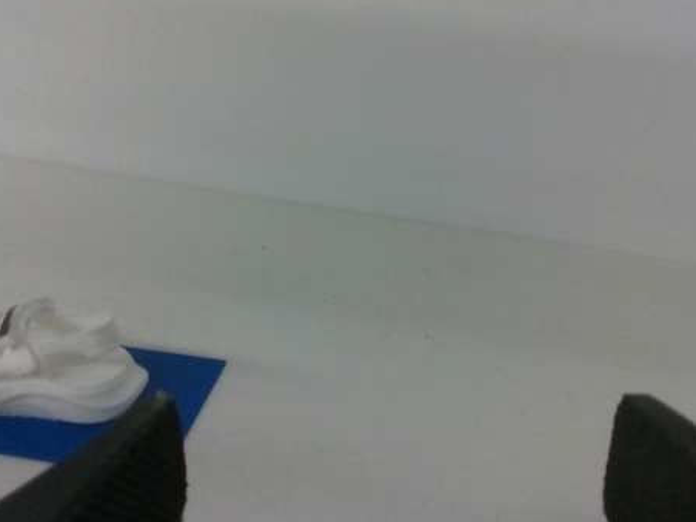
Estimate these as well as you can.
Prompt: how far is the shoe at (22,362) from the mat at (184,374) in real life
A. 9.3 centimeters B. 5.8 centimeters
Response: A

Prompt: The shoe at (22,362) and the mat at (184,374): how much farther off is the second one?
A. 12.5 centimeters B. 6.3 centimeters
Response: B

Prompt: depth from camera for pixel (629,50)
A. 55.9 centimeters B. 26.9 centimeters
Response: A

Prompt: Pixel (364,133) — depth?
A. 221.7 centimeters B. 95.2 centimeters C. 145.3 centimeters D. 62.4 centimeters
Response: D

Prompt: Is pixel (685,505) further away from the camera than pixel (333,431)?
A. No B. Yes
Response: A

